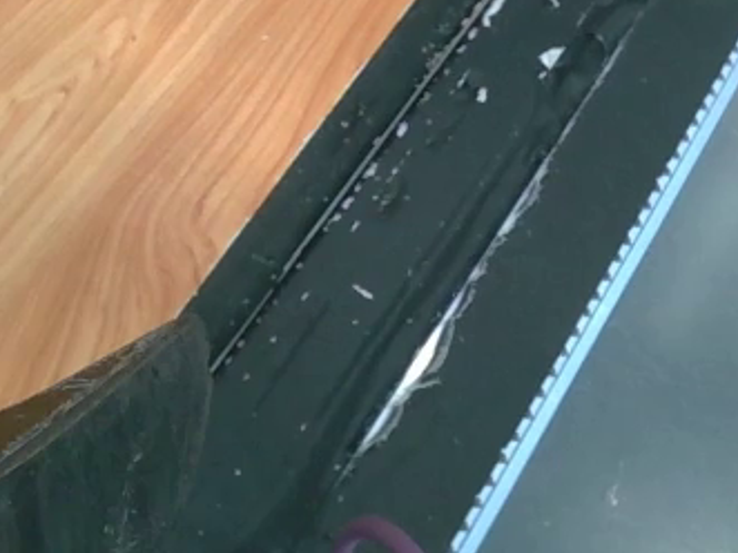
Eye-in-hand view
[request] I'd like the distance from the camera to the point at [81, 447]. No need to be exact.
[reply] The depth of the point at [81, 447] is 0.11 m.
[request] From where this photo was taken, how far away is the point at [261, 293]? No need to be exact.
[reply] The range from the camera to the point at [261, 293] is 0.38 m.
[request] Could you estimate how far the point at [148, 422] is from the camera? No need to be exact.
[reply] The point at [148, 422] has a depth from the camera of 0.13 m.
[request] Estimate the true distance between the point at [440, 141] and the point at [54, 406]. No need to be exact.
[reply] The segment joining the point at [440, 141] and the point at [54, 406] has a length of 0.32 m.
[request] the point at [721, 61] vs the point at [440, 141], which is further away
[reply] Ranking the point at [721, 61] and the point at [440, 141] by depth, the farther comes out as the point at [721, 61].
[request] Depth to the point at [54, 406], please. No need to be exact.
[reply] The image puts the point at [54, 406] at a depth of 0.11 m.
